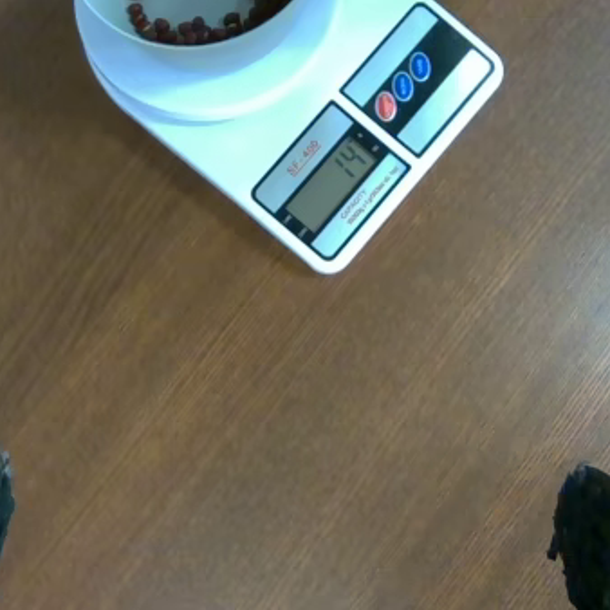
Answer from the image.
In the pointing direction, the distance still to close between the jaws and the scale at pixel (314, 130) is 24.5 centimeters.
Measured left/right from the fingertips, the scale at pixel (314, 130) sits 1.1 centimeters to the right.
